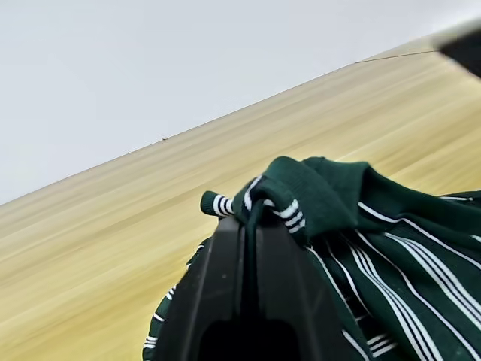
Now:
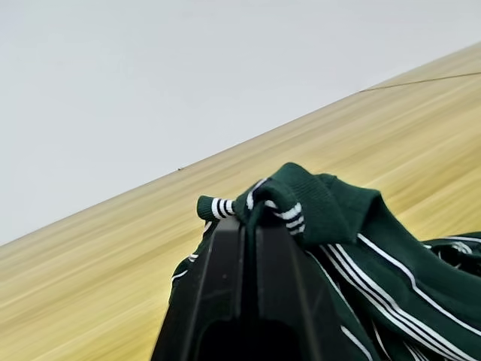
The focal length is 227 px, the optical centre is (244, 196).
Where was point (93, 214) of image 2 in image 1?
[73, 183]
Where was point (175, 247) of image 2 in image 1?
[158, 213]
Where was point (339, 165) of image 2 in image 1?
[330, 133]
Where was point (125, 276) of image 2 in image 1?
[104, 240]
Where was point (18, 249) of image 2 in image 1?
out of view
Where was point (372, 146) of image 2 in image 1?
[364, 114]
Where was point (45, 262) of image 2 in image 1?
[22, 229]
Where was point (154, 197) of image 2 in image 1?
[137, 166]
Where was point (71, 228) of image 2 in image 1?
[49, 196]
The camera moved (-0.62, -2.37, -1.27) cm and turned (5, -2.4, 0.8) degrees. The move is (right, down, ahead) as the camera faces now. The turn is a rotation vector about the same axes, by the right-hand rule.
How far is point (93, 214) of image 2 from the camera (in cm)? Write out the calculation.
Match in image 1: (73, 183)
Lens distortion: small
Corrected for the turn = (73, 183) rotated by (-5, 2.4, -0.8) degrees = (88, 205)
Parallax in y = 205 - 214 = -9 px, too small to triangulate
Depth by eye: about 60.0 cm
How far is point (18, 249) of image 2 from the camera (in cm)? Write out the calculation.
Match in image 1: out of view, so can't triangulate
Depth by eye: about 55.0 cm
